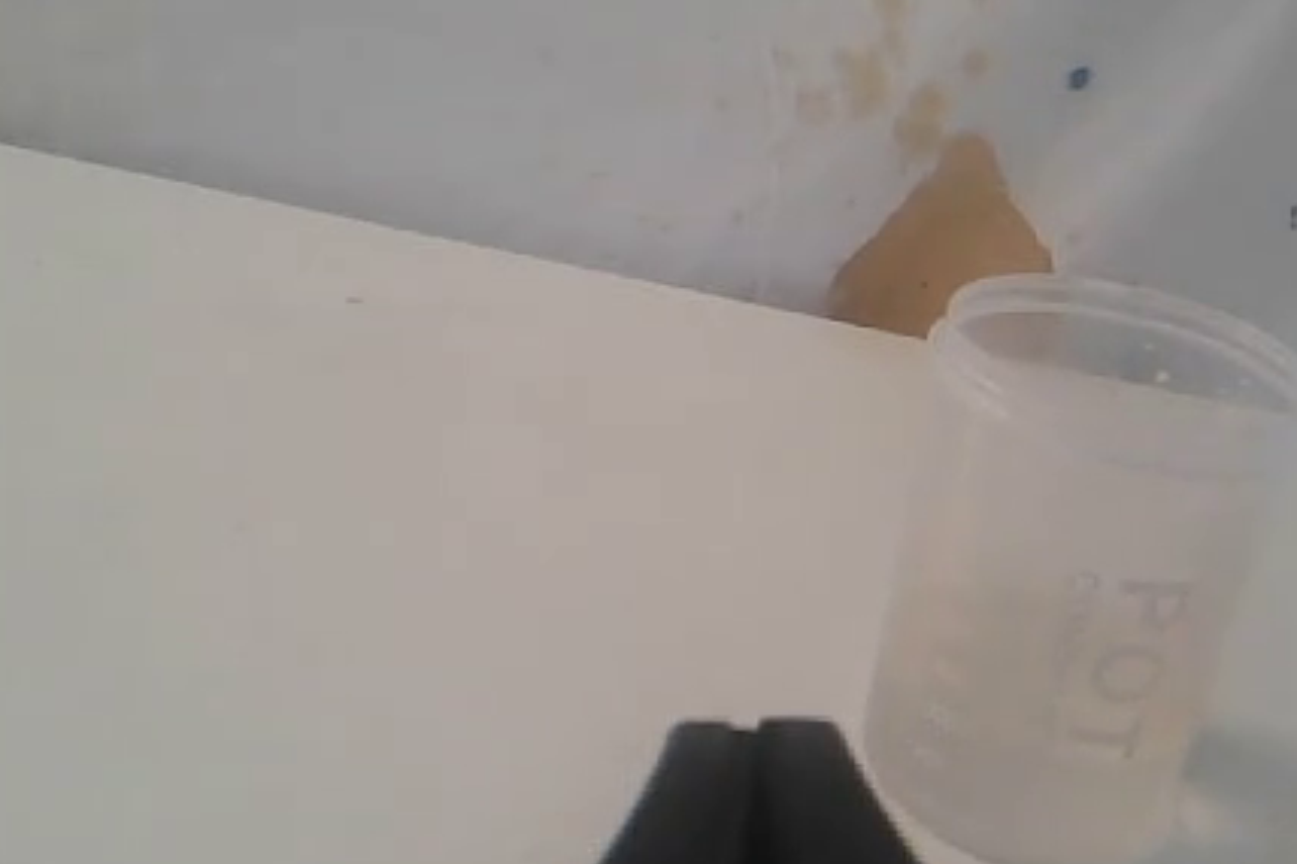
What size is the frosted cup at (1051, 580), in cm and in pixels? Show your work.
True size: about 16.6 cm
Edges: (955, 843), (1157, 294)
Size in the image = sqrt((1157 - 955)^2 + (843 - 294)^2) = 585 px
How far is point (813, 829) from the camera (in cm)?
9.6
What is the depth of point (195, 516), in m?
0.502
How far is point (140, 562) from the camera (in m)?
0.474
